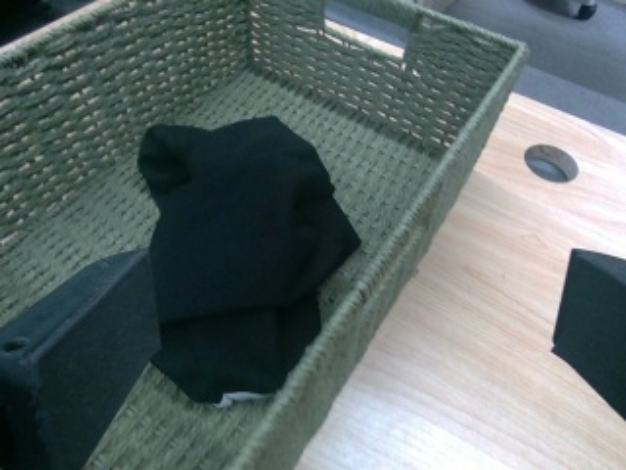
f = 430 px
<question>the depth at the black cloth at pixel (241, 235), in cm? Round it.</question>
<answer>25</answer>
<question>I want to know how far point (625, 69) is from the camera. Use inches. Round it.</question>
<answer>62</answer>
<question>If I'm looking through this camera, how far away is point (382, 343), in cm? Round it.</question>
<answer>29</answer>
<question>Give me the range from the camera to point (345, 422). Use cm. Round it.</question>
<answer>26</answer>
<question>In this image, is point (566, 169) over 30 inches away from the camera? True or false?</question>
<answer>false</answer>
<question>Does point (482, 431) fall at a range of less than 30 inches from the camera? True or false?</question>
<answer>true</answer>
